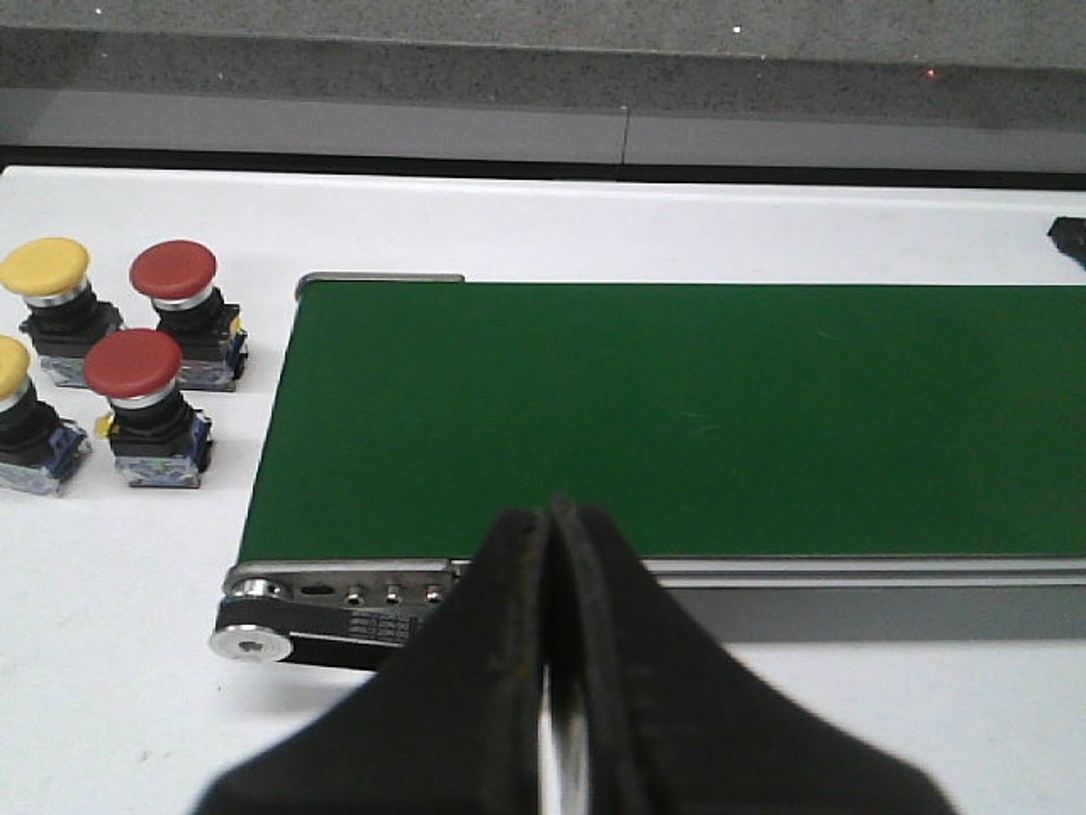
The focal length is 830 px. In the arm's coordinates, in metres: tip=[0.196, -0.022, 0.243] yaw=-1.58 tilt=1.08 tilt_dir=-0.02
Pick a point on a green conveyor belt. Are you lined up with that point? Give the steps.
Green conveyor belt: at (740, 420)
Going straight down, the gripper lands: below the picture
Gap right in the picture ≈ 0.091 m
Gap up in the picture ≈ 0.169 m
Picture right, in the arm's axes = (cos(yaw), sin(yaw)) = (cos(-1.58), sin(-1.58)) = (-0.009, -1.000)
Picture up, in the arm's axes = (-sin(yaw), cos(yaw)) = (1.000, -0.009)
Move = gap right · picture right + gap up · picture up = 0.091 · (-0.009, -1.000) + 0.169 · (1.000, -0.009) = (0.168, -0.093) m
Goal = tip + move = (0.196, -0.022) + (0.168, -0.093) = (0.364, -0.115) m
Length of the move = √(0.168² + (-0.093)²) = 0.192 m
Lined up (within 0.02 m)? 0.192 ≥ 0.02, so no
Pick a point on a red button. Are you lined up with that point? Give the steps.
Red button: at (129, 364)
Going straight down, the gripper lands: below the picture
Gap right in the picture ≈ -0.165 m
Gap up in the picture ≈ 0.180 m
Picture right, in the arm's axes = (cos(yaw), sin(yaw)) = (cos(-1.58), sin(-1.58)) = (-0.009, -1.000)
Picture up, in the arm's axes = (-sin(yaw), cos(yaw)) = (1.000, -0.009)
Move = gap right · picture right + gap up · picture up = -0.165 · (-0.009, -1.000) + 0.180 · (1.000, -0.009) = (0.181, 0.163) m
Goal = tip + move = (0.196, -0.022) + (0.181, 0.163) = (0.377, 0.141) m
Length of the move = √(0.181² + 0.163²) = 0.244 m
Lined up (within 0.02 m)? 0.244 ≥ 0.02, so no
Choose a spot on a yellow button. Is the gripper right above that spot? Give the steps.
Yellow button: at (46, 267)
Going straight down, the gripper lands: below the picture
Gap right in the picture ≈ -0.222 m
Gap up in the picture ≈ 0.238 m
Picture right, in the arm's axes = (cos(yaw), sin(yaw)) = (cos(-1.58), sin(-1.58)) = (-0.009, -1.000)
Picture up, in the arm's axes = (-sin(yaw), cos(yaw)) = (1.000, -0.009)
Move = gap right · picture right + gap up · picture up = -0.222 · (-0.009, -1.000) + 0.238 · (1.000, -0.009) = (0.240, 0.220) m
Goal = tip + move = (0.196, -0.022) + (0.240, 0.220) = (0.436, 0.198) m
Length of the move = √(0.240² + 0.220²) = 0.326 m
Lined up (within 0.02 m)? 0.326 ≥ 0.02, so no
